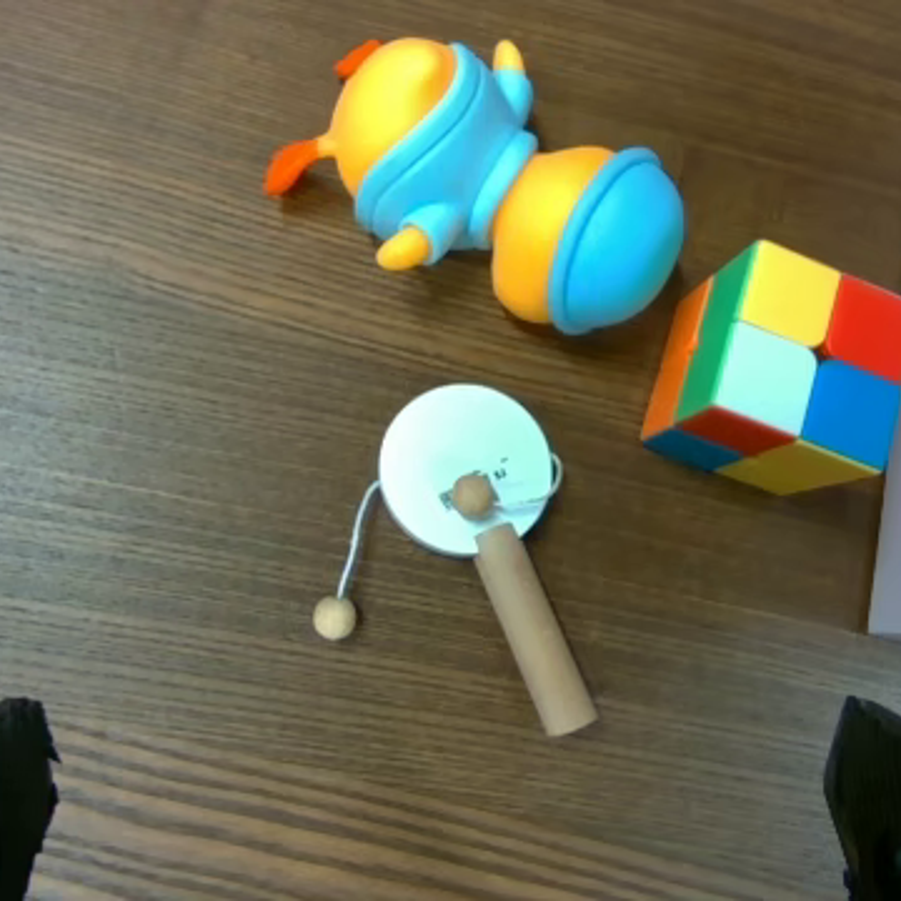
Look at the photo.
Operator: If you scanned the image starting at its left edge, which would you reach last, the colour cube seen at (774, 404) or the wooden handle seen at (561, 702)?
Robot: the colour cube
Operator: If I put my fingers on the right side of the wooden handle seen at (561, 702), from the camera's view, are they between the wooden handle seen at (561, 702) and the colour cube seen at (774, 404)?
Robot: yes
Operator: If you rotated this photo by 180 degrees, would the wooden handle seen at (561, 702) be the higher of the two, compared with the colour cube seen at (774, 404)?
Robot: yes
